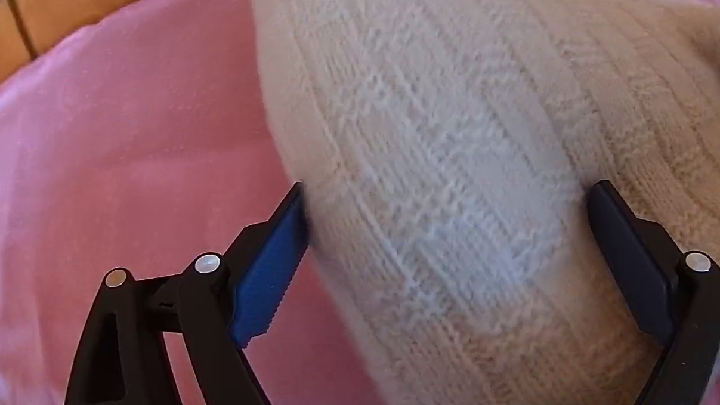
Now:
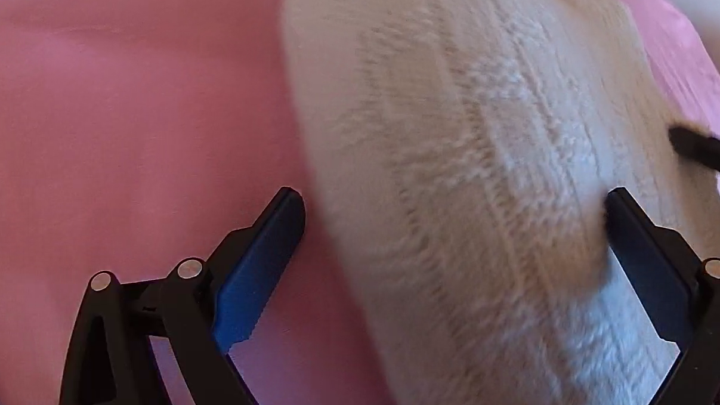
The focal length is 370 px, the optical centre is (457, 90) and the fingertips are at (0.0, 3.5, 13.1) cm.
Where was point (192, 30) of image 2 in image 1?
[239, 127]
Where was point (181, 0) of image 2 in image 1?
[228, 108]
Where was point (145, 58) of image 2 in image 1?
[204, 159]
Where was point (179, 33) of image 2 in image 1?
[229, 133]
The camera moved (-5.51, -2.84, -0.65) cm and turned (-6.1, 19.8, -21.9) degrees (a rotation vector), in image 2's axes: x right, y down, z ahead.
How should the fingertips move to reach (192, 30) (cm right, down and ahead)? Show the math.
Same point in image 1: (239, 127)
Lens distortion: noticeable, but triangulation still works here
With the camera's turn undone = (239, 127) rotated by (6.1, -19.8, 21.9) degrees = (23, -50)
Shift in x = 23 - 192 = -169 px
Pixels from centre = 23 - 457 = -434 px
Depth = (focal length × move right - pixels from centre × move ahead) / shift = (370 × (-5.51) - (-434) × (-0.65)) / (-169) = (-2038.7 - 282.1) / (-169) = -2320.8 / (-169) = 13.7 cm
Right of the camera ≈ -12.2 cm
Down from the camera ≈ -2.8 cm
Offset = (right, down, depth) - fingertips = (-12.2, -2.8, 13.7) - (0.0, 3.5, 13.1) = (-12.2, -6.3, 0.6) cm
Would the fingertips close on that exact spot? no
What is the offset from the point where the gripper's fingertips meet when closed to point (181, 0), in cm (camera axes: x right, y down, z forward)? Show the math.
Same point in image 1: (228, 108)
Lens distortion: noticeable, but triangulation still works here
With the camera's turn undone = (228, 108) rotated by (6.1, -19.8, 21.9) degrees = (12, -82)
Shift in x = 12 - 181 = -169 px
Pixels from centre = 12 - 457 = -445 px
Depth = (focal length × move right - pixels from centre × move ahead) / shift = (370 × (-5.51) - (-445) × (-0.65)) / (-169) = (-2038.7 - 289.25) / (-169) = -2327.95 / (-169) = 13.8 cm
Right of the camera ≈ -13.3 cm
Down from the camera ≈ -4.4 cm
Offset = (right, down, depth) - fingertips = (-13.3, -4.4, 13.8) - (0.0, 3.5, 13.1) = (-13.3, -7.9, 0.7) cm
Would the fingertips close on that exact spot? no
